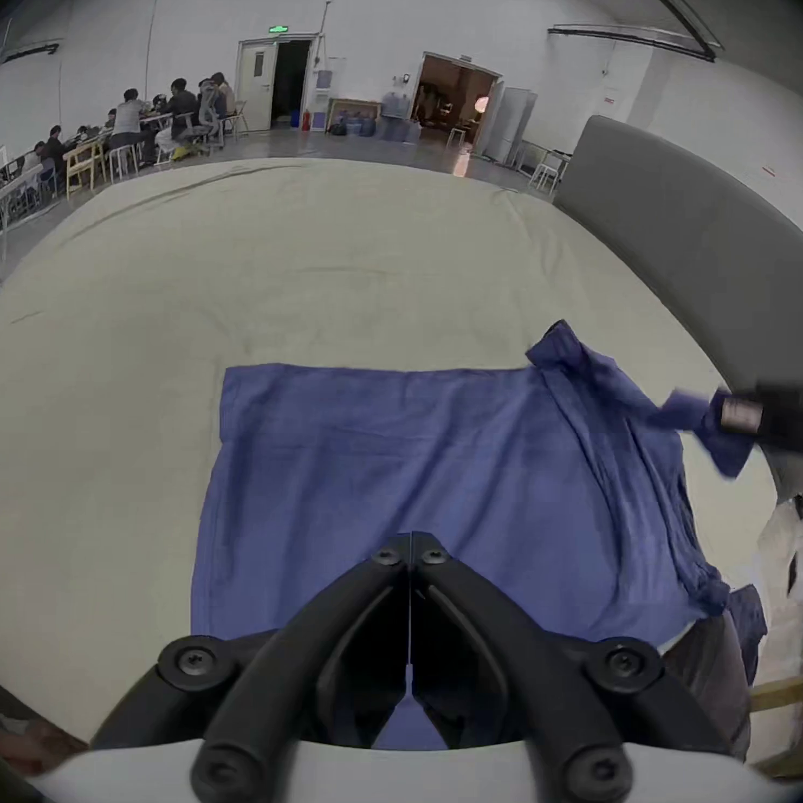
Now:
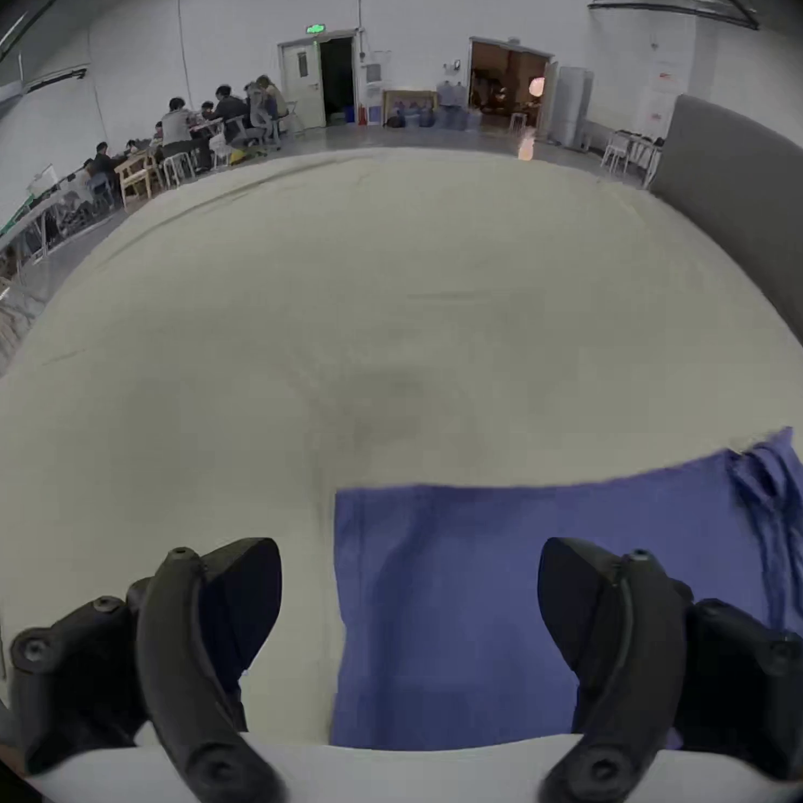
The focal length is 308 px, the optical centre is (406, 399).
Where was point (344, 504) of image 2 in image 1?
[229, 376]
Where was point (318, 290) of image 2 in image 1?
[233, 265]
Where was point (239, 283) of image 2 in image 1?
[179, 260]
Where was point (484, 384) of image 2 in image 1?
[329, 316]
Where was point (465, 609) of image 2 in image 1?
[293, 430]
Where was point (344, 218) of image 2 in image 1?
[261, 217]
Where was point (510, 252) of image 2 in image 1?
[378, 243]
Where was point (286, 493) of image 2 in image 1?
[197, 371]
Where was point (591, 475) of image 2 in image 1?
[394, 366]
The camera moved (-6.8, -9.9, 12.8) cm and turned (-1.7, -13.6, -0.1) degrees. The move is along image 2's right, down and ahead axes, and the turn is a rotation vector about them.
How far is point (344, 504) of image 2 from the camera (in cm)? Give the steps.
Same point in image 1: (229, 376)
Lens distortion: too large to triangulate
Depth ≈ 18.2 cm
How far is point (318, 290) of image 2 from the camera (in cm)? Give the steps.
Same point in image 1: (233, 265)
Lens distortion: too large to triangulate
Depth ≈ 30.6 cm
